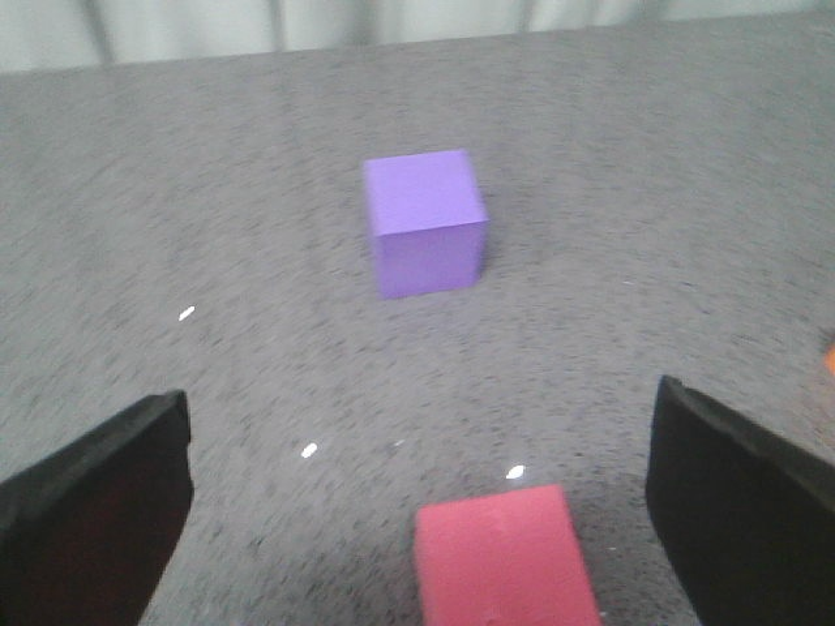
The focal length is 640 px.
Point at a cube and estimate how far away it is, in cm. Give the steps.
Pixel: (427, 215)
Opposite edges: (420, 153), (436, 289)
Size in pixels = sqrt((436 - 420)**2 + (289 - 153)**2) = 137 px
Actual size ~ 8.3 cm
Depth = focal length * actual size / size in pixels = 640 * 8.3 / 137 = 38.8 cm
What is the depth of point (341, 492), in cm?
32.1
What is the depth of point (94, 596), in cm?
7.3
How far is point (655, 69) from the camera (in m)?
0.546
